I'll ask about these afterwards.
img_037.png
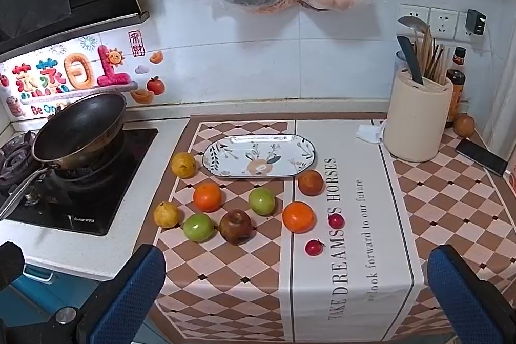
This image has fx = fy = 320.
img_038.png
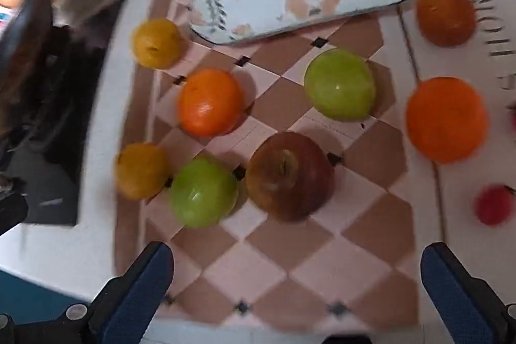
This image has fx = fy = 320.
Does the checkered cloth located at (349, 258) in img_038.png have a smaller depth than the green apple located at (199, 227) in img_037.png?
Yes.
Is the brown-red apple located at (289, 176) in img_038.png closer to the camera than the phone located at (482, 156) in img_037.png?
Yes.
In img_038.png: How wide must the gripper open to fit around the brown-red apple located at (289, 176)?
6.4 centimetres.
